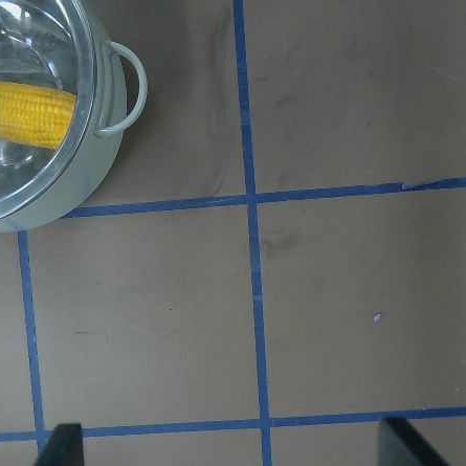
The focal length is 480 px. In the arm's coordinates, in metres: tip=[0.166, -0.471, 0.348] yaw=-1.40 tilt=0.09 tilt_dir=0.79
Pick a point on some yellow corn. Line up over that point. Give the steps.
Yellow corn: pixel (1, 110)
Going straight down, the gripper lands at: (222, 300)
Error right in the picture ≈ -0.185 m
Error up in the picture ≈ 0.177 m
Picture right, in the arm's axes = (cos(yaw), sin(yaw)) = (cos(-1.40), sin(-1.40)) = (0.170, -0.985)
Picture up, in the arm's axes = (-sin(yaw), cos(yaw)) = (0.985, 0.170)
Move = error right · picture right + error up · picture up = -0.185 · (0.170, -0.985) + 0.177 · (0.985, 0.170) = (0.143, 0.212) m
New position = tip + move = (0.166, -0.471) + (0.143, 0.212) = (0.309, -0.259) m
Distance to move = √(0.143² + 0.212²) = 0.256 m
Already lined up (within 0.02 m)? 0.256 ≥ 0.02, so no
